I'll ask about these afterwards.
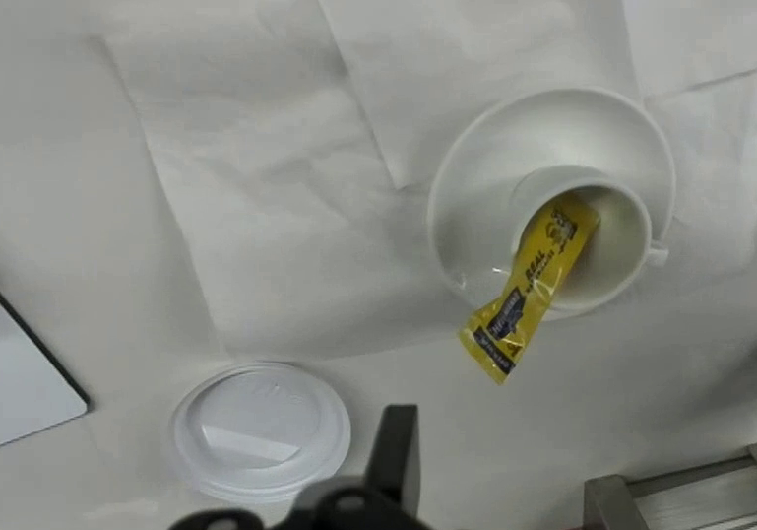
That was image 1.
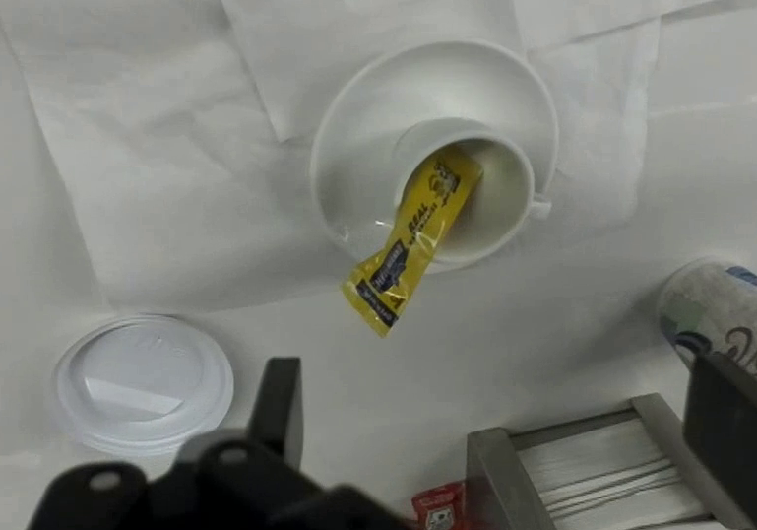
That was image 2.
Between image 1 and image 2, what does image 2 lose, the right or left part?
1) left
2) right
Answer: 1) left
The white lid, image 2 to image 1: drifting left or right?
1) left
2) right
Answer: 2) right
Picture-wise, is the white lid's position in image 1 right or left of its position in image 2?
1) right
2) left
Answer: 1) right
